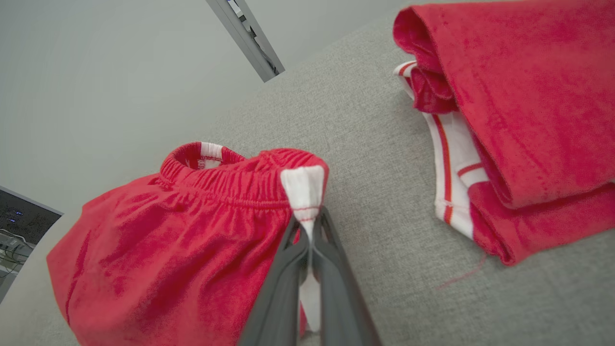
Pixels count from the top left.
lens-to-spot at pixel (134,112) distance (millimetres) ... 647
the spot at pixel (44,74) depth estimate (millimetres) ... 541
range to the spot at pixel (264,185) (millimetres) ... 131
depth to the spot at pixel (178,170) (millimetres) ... 161
